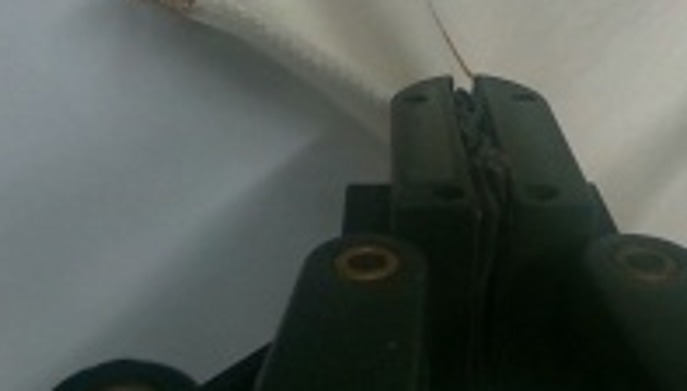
### Calculate the distance from the surface at (486, 368) to the surface at (420, 172). [cm] Just the number.
2.3

### the camera and the surface at (395, 267) more than 3 cm apart?
Yes

### What's farther from the viewpoint: the surface at (486, 368) or the surface at (158, 308)?
surface at (158, 308)

### For this image, determine the depth of the surface at (102, 176). [cm] Just the number.
12.5

